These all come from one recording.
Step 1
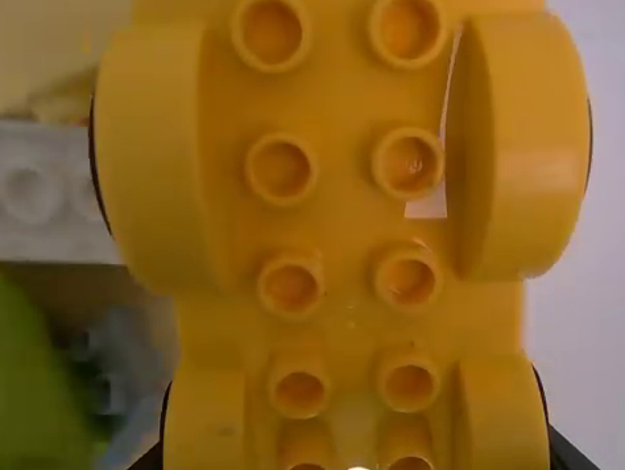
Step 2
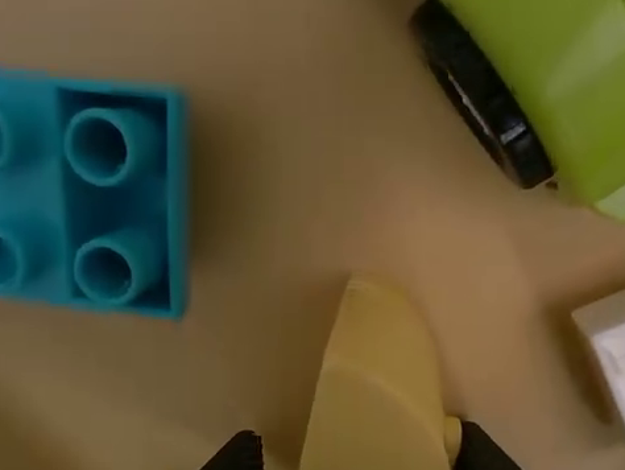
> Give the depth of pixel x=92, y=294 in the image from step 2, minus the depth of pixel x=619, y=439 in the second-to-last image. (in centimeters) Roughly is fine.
-8
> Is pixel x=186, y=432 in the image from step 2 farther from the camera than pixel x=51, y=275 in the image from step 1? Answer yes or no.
no
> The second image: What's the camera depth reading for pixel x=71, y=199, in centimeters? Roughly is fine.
8
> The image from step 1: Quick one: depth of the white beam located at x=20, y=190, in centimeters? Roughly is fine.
12
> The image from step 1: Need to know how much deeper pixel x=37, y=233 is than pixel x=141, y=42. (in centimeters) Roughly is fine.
6
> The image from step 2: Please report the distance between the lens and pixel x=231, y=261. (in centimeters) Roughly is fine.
9
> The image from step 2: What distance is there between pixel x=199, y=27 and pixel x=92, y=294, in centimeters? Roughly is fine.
4
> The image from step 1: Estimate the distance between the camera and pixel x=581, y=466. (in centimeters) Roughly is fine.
7
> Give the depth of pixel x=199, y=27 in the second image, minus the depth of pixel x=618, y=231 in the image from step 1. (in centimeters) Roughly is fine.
-6
